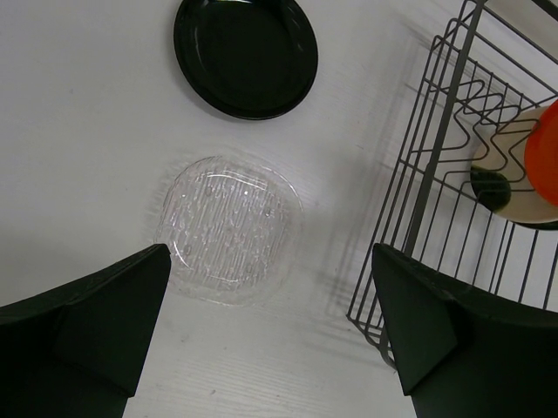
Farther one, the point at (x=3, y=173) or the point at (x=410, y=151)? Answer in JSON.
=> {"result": "point at (x=410, y=151)"}
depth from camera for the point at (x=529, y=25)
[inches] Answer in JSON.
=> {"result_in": 19.2}
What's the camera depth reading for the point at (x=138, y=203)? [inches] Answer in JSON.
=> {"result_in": 12.7}
